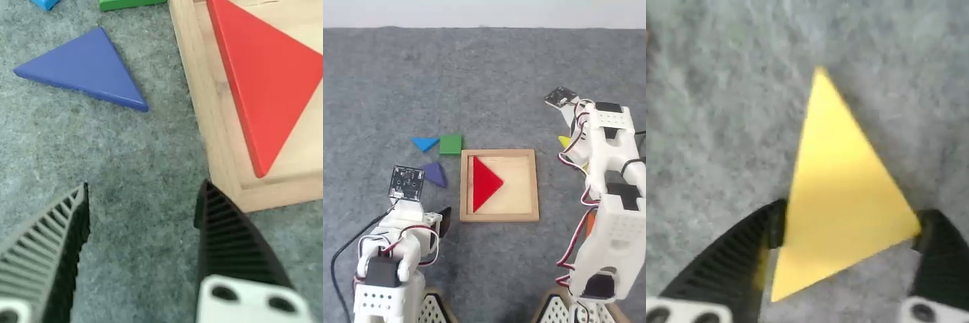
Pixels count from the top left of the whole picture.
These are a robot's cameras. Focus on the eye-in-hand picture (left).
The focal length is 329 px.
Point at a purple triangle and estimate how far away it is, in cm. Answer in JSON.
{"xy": [85, 69], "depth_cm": 12.8}
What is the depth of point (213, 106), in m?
0.123
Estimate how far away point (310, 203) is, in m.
0.118
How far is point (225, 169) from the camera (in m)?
0.117
